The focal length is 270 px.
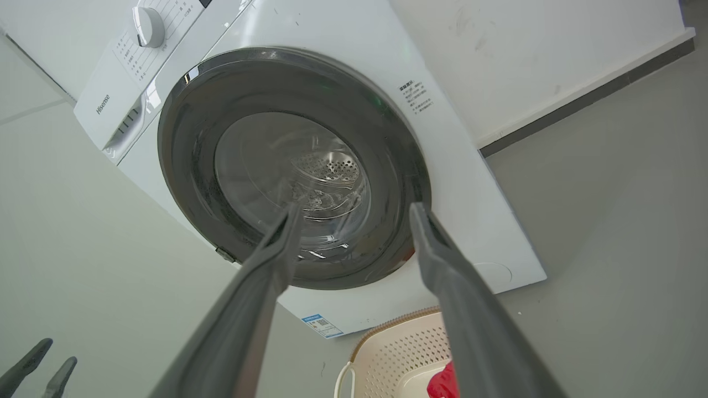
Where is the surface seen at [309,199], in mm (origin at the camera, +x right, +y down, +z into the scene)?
(-88, 6, 580)

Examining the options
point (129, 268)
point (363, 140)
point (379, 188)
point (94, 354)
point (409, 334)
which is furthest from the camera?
point (129, 268)

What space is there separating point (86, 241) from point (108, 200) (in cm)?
19.3

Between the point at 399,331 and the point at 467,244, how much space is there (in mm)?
231

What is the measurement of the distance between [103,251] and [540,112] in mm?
1672

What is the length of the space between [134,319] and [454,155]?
4.171 feet

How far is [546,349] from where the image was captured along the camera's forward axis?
1.602ft

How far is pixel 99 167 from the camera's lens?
1.128 m

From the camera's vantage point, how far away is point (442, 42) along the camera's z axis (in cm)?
84.5

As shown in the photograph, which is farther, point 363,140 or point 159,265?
point 159,265

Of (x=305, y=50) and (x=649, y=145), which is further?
(x=649, y=145)

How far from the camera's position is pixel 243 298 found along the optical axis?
75 millimetres

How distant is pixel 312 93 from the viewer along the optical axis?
366mm

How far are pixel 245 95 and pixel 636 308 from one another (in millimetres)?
729

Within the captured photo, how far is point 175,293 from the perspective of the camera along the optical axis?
46.24 inches

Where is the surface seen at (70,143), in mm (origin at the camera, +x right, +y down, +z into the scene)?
(-1143, -215, 1071)

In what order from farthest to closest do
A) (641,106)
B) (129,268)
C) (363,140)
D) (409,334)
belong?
(129,268) > (641,106) > (409,334) > (363,140)

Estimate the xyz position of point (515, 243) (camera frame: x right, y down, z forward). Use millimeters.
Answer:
(309, 88, 507)

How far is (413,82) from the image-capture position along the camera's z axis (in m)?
0.375

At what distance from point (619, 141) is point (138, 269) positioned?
169.5 cm

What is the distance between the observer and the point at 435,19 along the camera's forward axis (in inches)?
32.08

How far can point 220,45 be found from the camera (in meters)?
0.394

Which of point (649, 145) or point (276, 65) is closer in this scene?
point (276, 65)
